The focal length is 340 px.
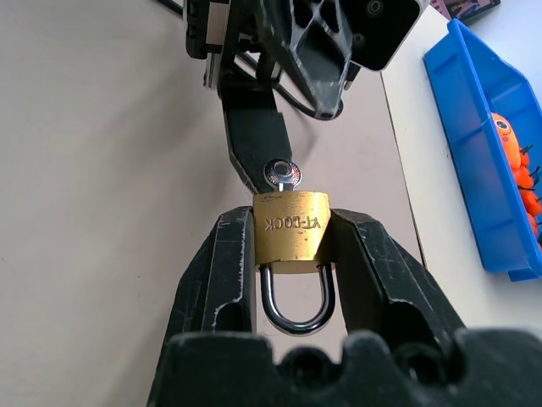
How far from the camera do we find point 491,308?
13.49 inches

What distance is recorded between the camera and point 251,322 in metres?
0.064

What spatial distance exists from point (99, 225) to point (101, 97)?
0.080m

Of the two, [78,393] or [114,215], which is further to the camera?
[114,215]

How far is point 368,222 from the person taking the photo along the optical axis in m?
0.084

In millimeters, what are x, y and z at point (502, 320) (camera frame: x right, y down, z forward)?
(239, 127, 346)

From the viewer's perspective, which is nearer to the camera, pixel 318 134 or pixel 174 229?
pixel 174 229

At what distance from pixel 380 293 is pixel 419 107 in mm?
433

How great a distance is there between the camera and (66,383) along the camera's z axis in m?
0.136

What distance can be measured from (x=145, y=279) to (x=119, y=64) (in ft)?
0.450

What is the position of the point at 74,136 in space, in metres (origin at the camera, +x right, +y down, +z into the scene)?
(-0.105, -0.033, 0.178)

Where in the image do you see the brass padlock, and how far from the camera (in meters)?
(292, 241), 0.092 meters

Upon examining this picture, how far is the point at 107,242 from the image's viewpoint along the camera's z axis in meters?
0.167

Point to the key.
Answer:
(280, 172)

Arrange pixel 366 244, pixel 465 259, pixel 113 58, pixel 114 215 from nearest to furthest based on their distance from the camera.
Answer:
pixel 366 244
pixel 114 215
pixel 113 58
pixel 465 259

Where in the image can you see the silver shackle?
(295, 312)

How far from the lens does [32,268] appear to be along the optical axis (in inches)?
5.71

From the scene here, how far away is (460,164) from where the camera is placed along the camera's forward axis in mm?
415

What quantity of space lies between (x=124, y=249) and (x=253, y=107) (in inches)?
3.81

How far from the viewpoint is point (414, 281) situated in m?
0.066
